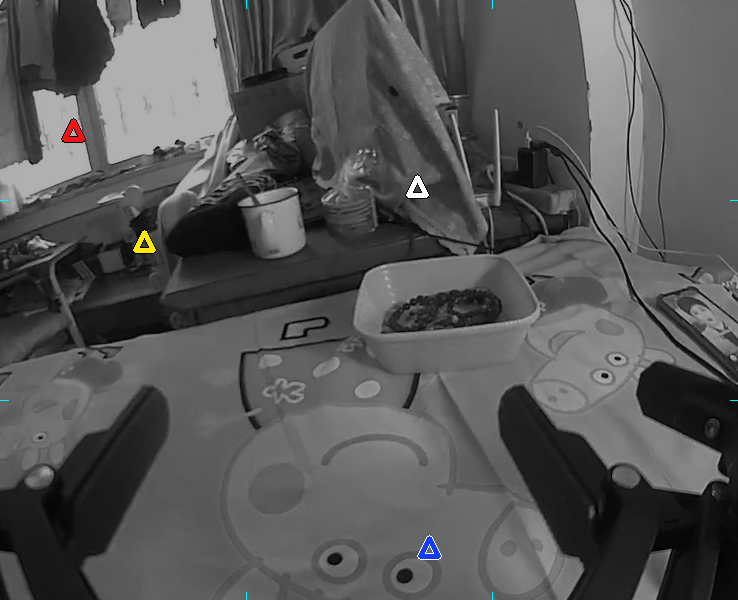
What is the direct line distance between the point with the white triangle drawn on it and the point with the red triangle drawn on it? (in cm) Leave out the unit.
199.0
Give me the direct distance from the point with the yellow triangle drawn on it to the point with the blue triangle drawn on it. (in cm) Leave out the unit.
135.5
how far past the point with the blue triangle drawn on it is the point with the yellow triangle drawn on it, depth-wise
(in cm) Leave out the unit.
102.3
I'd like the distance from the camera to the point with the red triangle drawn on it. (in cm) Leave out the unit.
154.1
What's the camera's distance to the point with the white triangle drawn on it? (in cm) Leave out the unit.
57.4
